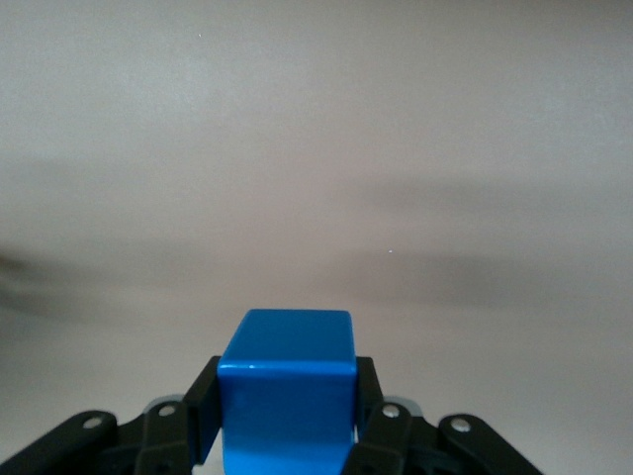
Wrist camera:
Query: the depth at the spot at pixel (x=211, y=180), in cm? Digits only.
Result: 40.8
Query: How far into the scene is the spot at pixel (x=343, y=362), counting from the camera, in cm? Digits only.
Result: 14.1
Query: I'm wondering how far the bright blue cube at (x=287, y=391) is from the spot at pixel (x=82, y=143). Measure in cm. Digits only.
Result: 38.9
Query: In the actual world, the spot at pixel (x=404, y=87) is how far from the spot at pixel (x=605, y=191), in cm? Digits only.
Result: 23.7
